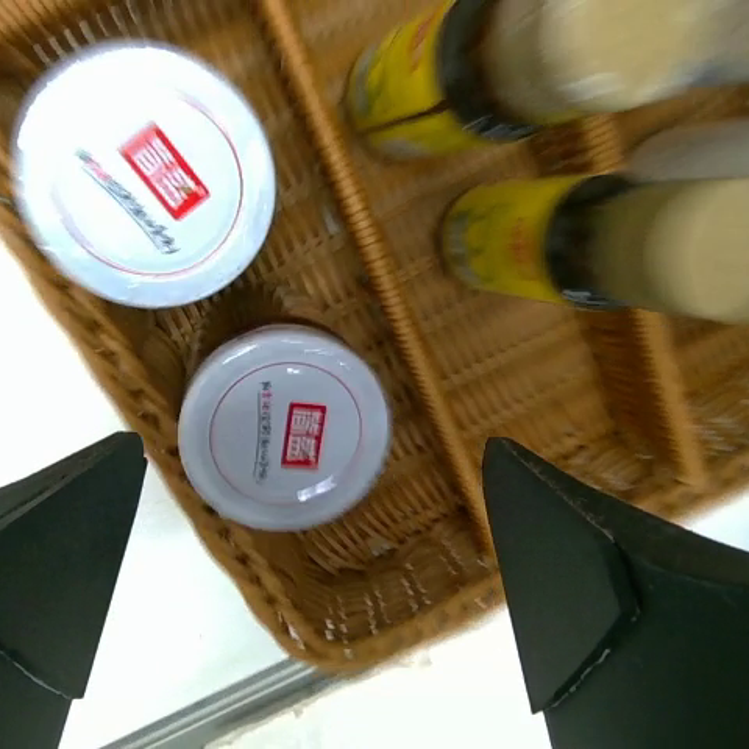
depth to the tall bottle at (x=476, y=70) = 0.13 meters
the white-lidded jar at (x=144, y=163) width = 0.06 meters
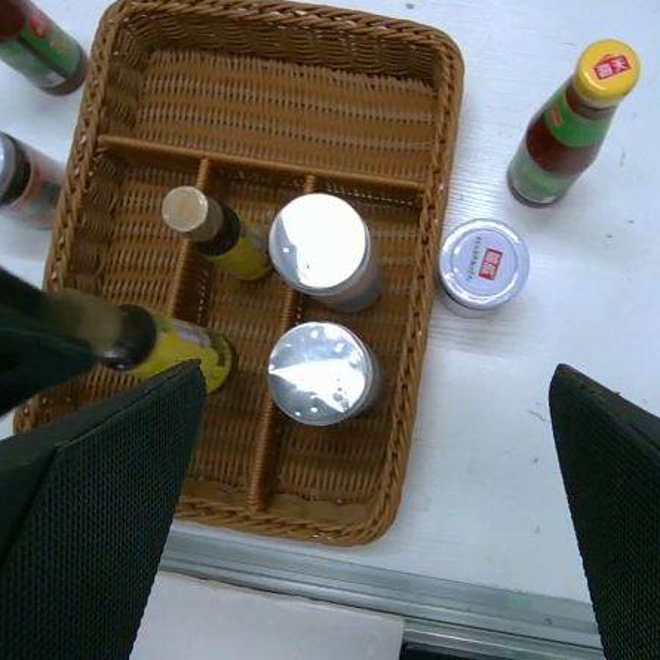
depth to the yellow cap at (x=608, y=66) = 0.31 meters
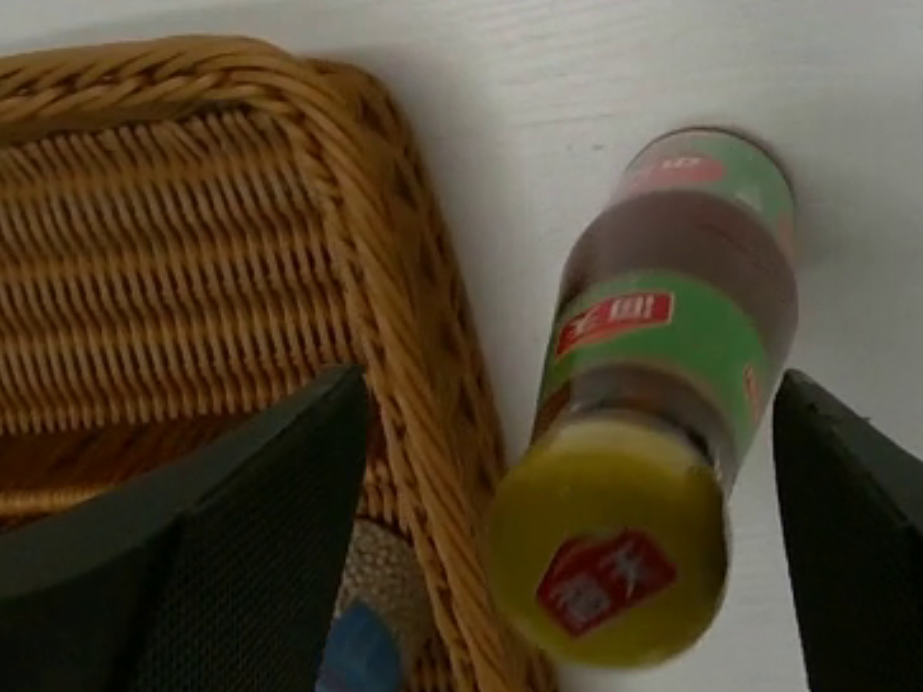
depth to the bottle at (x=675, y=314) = 0.16 meters
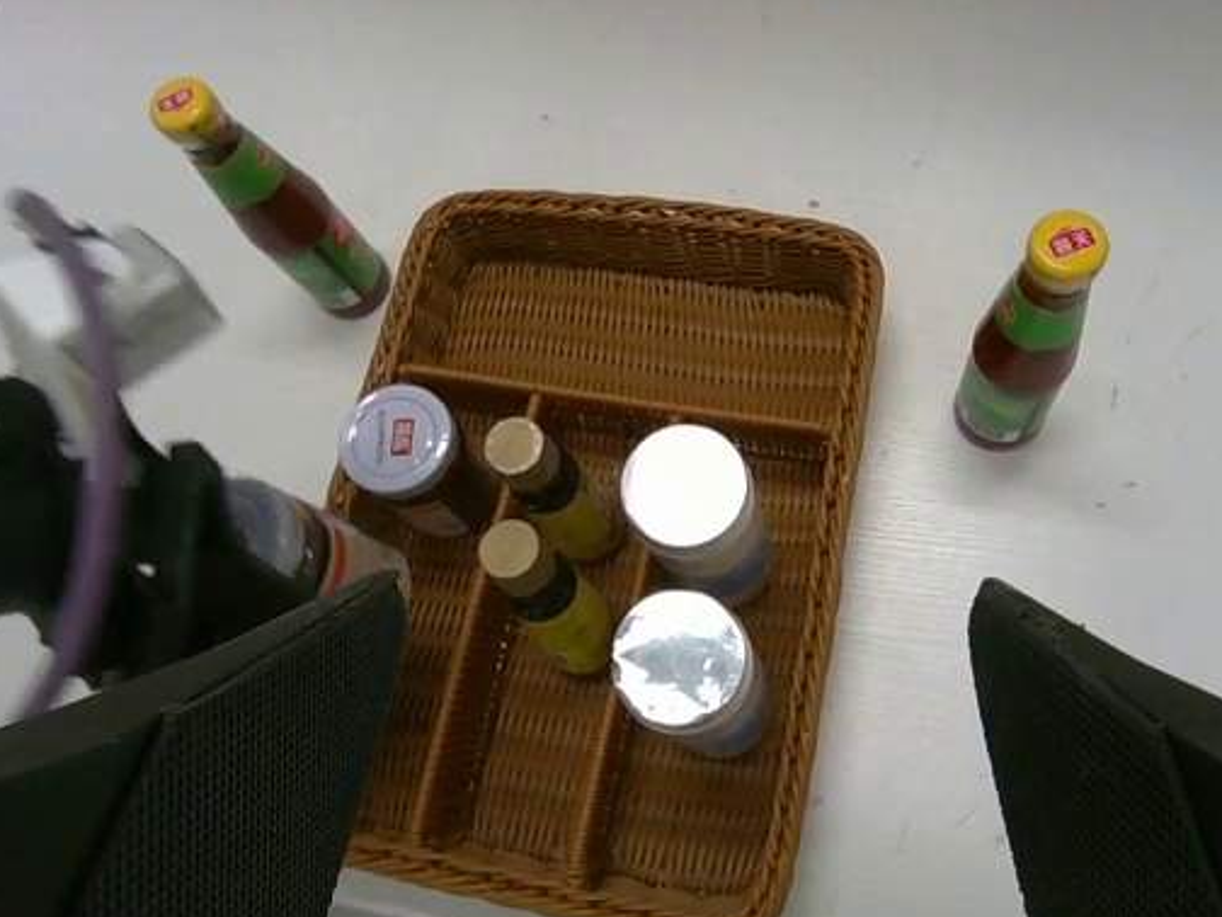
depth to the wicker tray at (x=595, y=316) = 0.62 meters
